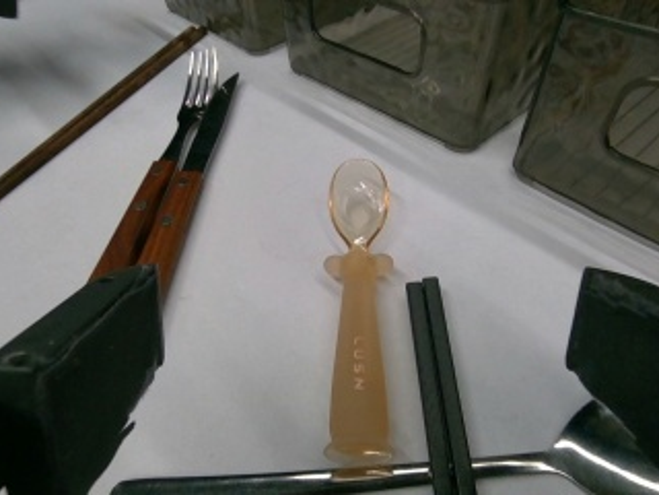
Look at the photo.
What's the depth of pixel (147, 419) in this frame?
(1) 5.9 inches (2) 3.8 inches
(1) 5.9 inches

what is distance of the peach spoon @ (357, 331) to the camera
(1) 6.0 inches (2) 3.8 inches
(1) 6.0 inches

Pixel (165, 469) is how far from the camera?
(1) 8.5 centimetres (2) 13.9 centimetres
(2) 13.9 centimetres

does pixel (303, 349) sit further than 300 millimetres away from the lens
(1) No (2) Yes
(1) No

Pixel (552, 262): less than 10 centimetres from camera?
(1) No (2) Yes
(1) No

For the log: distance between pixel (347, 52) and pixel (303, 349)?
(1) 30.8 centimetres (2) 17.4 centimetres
(2) 17.4 centimetres

